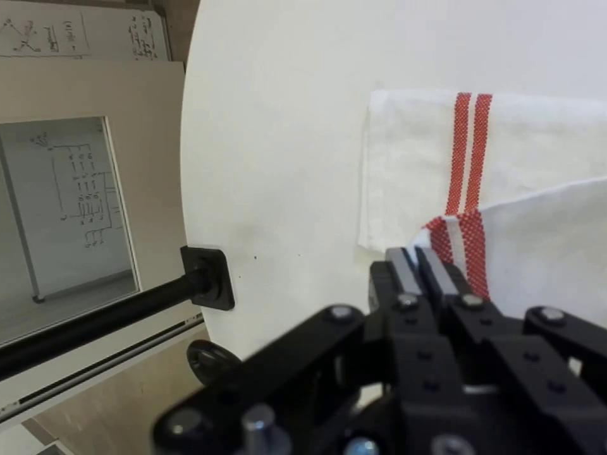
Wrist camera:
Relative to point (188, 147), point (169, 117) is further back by 82.4 cm.
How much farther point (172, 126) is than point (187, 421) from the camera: 126.3 cm.
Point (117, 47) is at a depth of 123.6 cm.
